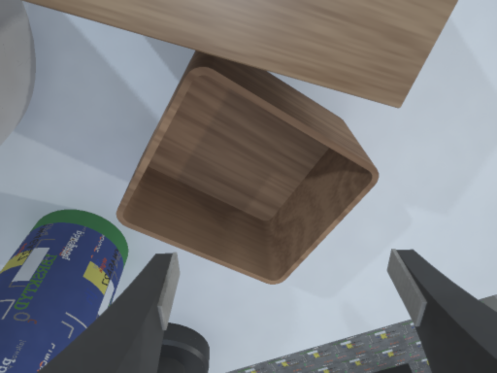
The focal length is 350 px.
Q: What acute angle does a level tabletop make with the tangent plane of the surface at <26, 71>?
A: 83 deg.
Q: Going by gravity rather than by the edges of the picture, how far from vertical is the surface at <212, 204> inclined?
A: 0 deg.
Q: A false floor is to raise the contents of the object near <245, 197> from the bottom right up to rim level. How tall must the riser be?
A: 6 centimetres.
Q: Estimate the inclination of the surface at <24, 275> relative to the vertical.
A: 0 deg.
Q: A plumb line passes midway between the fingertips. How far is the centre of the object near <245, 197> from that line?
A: 2 centimetres.
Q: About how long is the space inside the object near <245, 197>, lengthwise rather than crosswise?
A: 10 centimetres.
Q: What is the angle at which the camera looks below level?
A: 57 deg.
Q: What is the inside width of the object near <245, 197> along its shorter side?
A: 9 centimetres.
